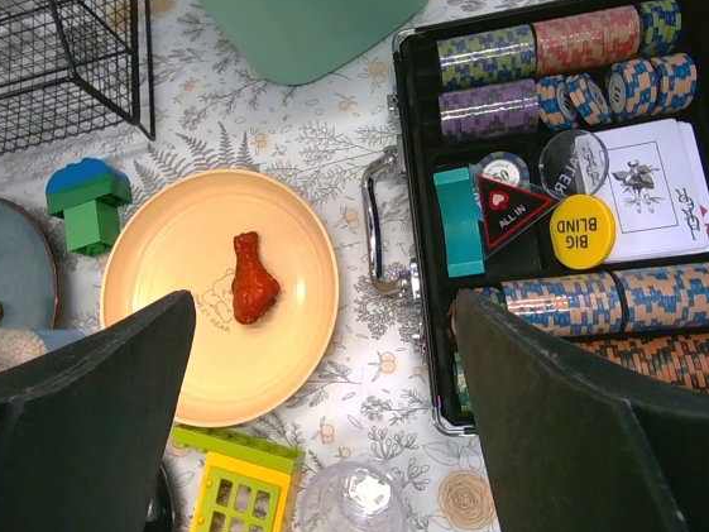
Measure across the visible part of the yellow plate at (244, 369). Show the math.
True size ≈ 19.5 cm
Edge pixels: (154, 198), (299, 386)
Apparent size = √((299 - 154)² + (386 - 198)²) = 237 px
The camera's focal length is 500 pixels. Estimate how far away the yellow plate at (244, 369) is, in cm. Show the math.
Depth = focal length · true size / apparent size = 500 · 19.5 / 237 = 41.1 cm
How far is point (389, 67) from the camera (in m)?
0.419
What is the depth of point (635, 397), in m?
0.069
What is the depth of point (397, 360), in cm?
36.8
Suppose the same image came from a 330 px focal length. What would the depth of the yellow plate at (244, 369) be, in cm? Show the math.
Depth = focal length · true size / apparent size = 330 · 19.5 / 237 = 27.2 cm
